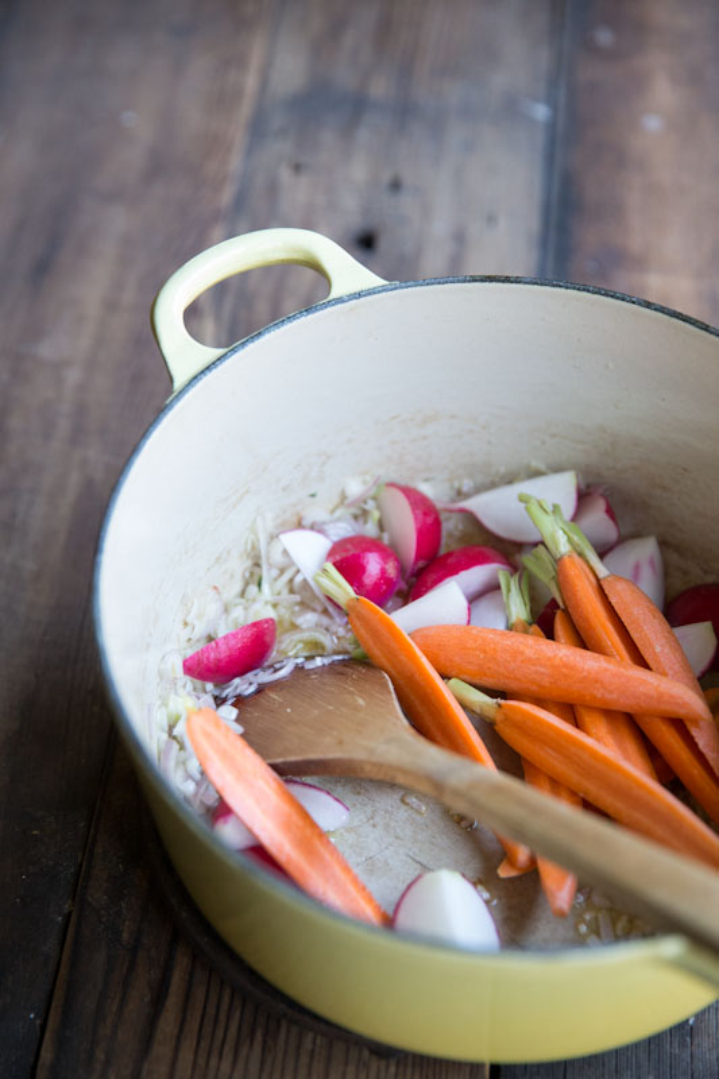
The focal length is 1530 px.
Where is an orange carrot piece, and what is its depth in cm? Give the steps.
Pixel: (414, 684)
Opposite edges: (328, 565), (533, 859)
Size in pixels = √((533 - 328)² + (859 - 565)²) = 358 px
Real size ≈ 13.0 cm
Distance = focal length × real size / size in pixels = 1530 × 13.0 / 358 = 55.6 cm
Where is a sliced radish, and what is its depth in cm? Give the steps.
Pixel: (302, 793)
Opposite edges: (212, 828), (343, 801)
Size in pixels = √((343 - 212)² + (828 - 801)²) = 134 px
Real size ≈ 4.8 cm
Distance = focal length × real size / size in pixels = 1530 × 4.8 / 134 = 54.8 cm
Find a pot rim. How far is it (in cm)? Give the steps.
Pixel: (194, 819)
Opposite edges: (329, 301), (389, 943)
Size in pixels = √((389 - 329)² + (943 - 301)²) = 645 px
Real size ≈ 17.7 cm
Distance = focal length × real size / size in pixels = 1530 × 17.7 / 645 = 42.0 cm
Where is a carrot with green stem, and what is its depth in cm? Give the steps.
Pixel: (537, 777)
Opposite edges: (515, 575), (564, 915)
Size in pixels = √((564 - 515)² + (915 - 575)²) = 344 px
Real size ≈ 12.2 cm
Distance = focal length × real size / size in pixels = 1530 × 12.2 / 344 = 54.3 cm
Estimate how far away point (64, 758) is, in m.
0.586
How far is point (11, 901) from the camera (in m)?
0.550
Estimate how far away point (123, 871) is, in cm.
55.6
